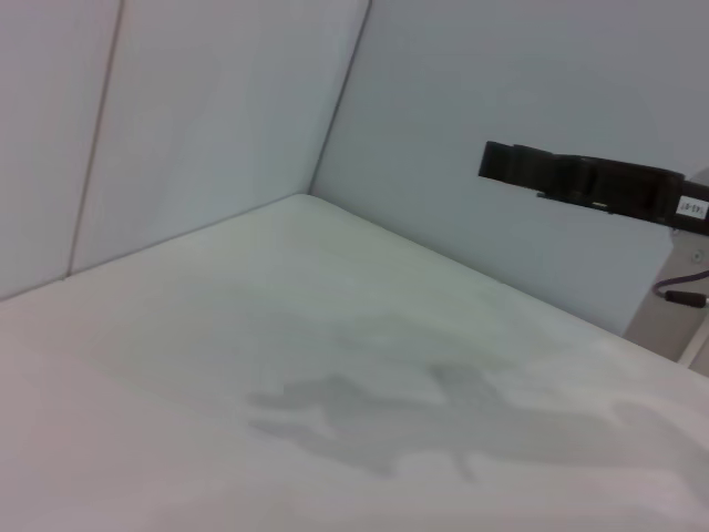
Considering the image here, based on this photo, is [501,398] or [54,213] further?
[501,398]

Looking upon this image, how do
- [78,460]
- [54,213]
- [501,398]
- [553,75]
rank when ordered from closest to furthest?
[78,460]
[54,213]
[501,398]
[553,75]

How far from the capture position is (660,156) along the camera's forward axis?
660 mm

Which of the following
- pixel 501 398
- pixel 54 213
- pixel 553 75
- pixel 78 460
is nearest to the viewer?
pixel 78 460

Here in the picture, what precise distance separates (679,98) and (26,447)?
0.613m

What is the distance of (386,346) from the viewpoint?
52.4cm

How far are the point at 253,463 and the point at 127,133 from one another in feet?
0.770

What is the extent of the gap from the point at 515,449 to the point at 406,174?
37.2 cm

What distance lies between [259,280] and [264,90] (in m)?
0.175

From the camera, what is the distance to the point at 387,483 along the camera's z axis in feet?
1.246

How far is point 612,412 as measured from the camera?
21.79 inches

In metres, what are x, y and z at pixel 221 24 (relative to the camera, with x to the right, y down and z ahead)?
(-0.091, -0.177, 0.492)

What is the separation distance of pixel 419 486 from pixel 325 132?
1.571ft

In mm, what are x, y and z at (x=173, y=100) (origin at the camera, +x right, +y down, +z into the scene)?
(-123, -119, 481)

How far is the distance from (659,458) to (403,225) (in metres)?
0.363

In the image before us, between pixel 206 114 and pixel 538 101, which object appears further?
pixel 538 101

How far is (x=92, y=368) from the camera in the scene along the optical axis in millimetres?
384

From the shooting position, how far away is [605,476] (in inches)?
18.31

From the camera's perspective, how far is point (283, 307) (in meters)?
0.523

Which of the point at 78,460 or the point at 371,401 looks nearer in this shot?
the point at 78,460

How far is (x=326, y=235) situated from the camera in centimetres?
69.7

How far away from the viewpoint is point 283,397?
418mm

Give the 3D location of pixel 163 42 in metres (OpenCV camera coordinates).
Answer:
(-0.119, -0.146, 0.441)
